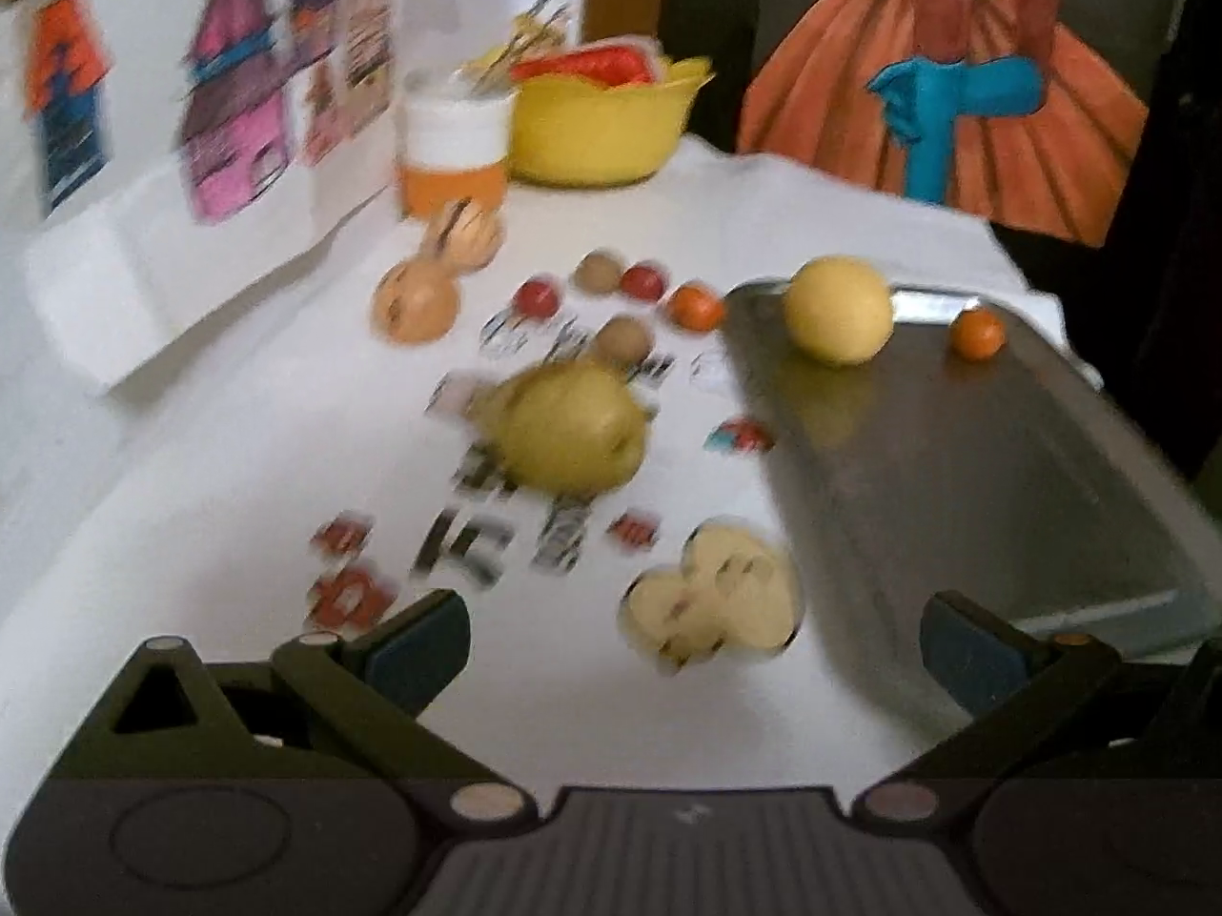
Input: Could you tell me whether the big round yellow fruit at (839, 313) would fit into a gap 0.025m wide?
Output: No
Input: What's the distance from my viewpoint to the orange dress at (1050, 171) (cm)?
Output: Around 89.7cm
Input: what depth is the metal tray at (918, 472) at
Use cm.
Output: Around 30.8cm
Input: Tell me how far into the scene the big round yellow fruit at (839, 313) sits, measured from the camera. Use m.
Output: Around 0.350m
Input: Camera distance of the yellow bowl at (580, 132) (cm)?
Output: Around 50.2cm
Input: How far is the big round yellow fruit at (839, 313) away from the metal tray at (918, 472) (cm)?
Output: Around 9.3cm
